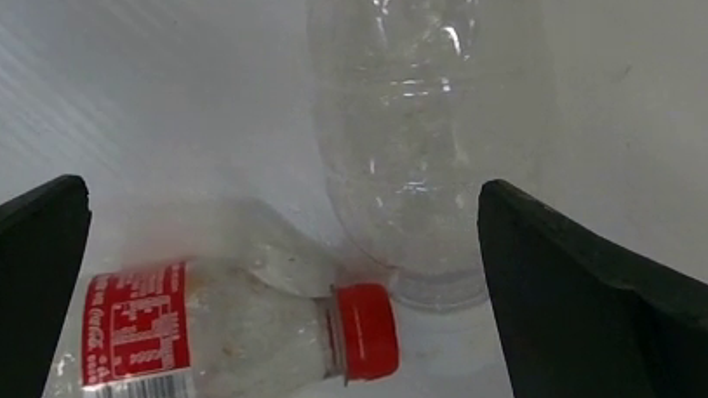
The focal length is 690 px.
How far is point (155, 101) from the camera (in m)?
0.233
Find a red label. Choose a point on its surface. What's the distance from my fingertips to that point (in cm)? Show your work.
Where the fingertips would meet: at (279, 194), depth ≈ 14.9 cm
Red label: at (138, 379), depth ≈ 19.1 cm
Forward = object depth - fingertip depth = 19.1 - 14.9 = 4.2 cm
Right of the fingertips ≈ -4.1 cm
Down from the fingertips ≈ 5.8 cm
Total distance = √(forward² + right² + down²) = √(4.2² + (-4.1)² + 5.8²) = 8.3 cm
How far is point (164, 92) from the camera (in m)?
0.233
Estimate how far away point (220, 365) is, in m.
0.199
